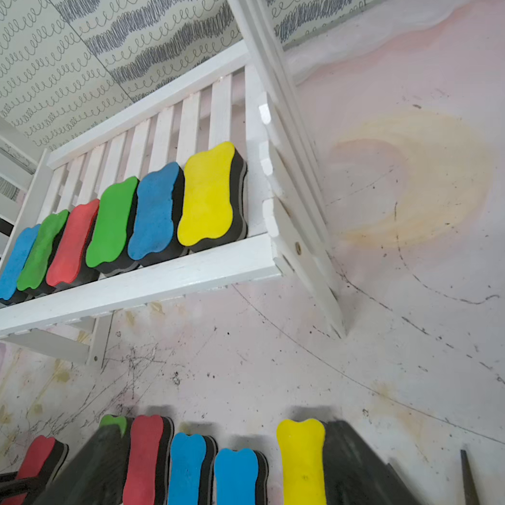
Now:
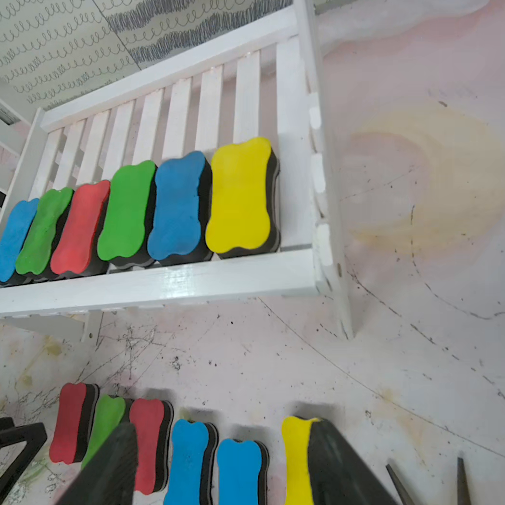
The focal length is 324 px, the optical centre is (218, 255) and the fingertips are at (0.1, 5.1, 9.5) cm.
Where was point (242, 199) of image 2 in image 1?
[209, 196]
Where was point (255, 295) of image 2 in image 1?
[225, 283]
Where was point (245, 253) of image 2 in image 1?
[213, 244]
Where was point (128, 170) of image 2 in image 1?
[115, 188]
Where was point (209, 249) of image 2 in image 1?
[181, 244]
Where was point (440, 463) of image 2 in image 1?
[443, 459]
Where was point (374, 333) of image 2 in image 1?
[366, 329]
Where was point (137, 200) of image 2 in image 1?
[121, 211]
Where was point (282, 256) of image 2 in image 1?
[245, 242]
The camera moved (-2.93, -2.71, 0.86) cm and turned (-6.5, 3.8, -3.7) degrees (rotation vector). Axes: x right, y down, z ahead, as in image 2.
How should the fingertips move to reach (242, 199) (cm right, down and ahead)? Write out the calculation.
Same point in image 1: (209, 196)
Lens distortion: small
Without the rotation = (209, 196) rotated by (6.5, -3.8, 3.7) degrees = (192, 156)
Parallax in x = 192 - 242 = -50 px
Pixels from centre = 192 - 218 = -26 px
Depth = (focal length · move right - pixels from centre · move ahead) / parallax = (324 · (-2.93) - (-26) · 0.86) / (-50) = (-949.32 - (-22.36)) / (-50) = -926.96 / (-50) = 18.5 cm
Right of the camera ≈ 1.4 cm
Down from the camera ≈ -3.0 cm
Offset = (right, down, depth) - fingertips = (1.4, -3.0, 18.5) - (0.1, 5.1, 9.5) = (1.3, -8.1, 9.0) cm
Is that point where the fingertips would close? no
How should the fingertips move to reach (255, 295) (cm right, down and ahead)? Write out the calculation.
Same point in image 1: (225, 283)
Lens distortion: small
Without the rotation = (225, 283) rotated by (6.5, -3.8, 3.7) degrees = (203, 246)
Parallax in x = 203 - 255 = -52 px
Pixels from centre = 203 - 218 = -15 px
Depth = (focal length · move right - pixels from centre · move ahead) / parallax = (324 · (-2.93) - (-15) · 0.86) / (-52) = (-949.32 - (-12.9)) / (-52) = -936.42 / (-52) = 18.0 cm
Right of the camera = (x - centre x) · depth / focal length = (255 - 218) · 18.0 / 324 = 2.1 cm
Down from the camera = (y - centre y) · depth / focal length = (295 - 255) · 18.0 / 324 = 2.2 cm
Offset = (right, down, depth) - fingertips = (2.1, 2.2, 18.0) - (0.1, 5.1, 9.5) = (2.0, -2.9, 8.5) cm
Is that point where the fingertips would close? no
